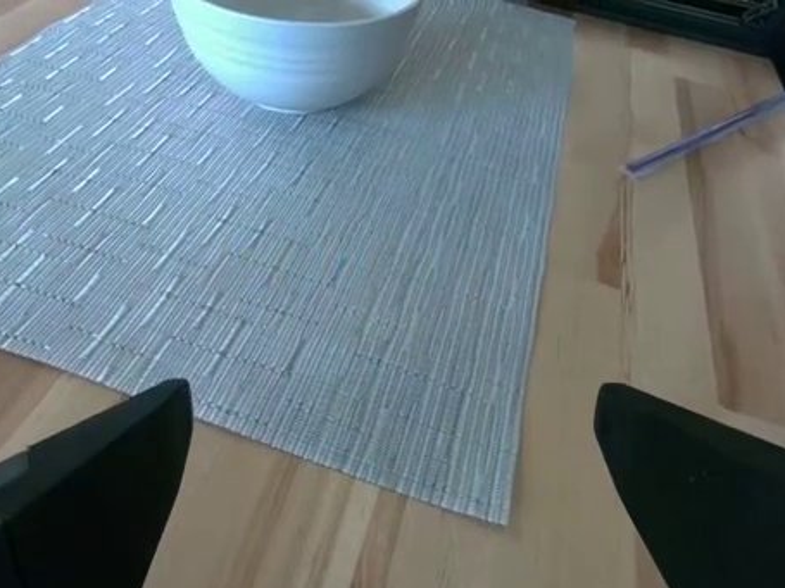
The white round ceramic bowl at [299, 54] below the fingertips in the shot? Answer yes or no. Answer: No
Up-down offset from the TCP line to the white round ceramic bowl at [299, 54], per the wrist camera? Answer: 86 mm up
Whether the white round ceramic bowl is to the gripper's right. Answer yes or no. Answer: No
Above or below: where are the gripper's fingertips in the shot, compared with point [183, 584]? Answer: Above
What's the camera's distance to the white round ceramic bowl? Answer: ~298 mm
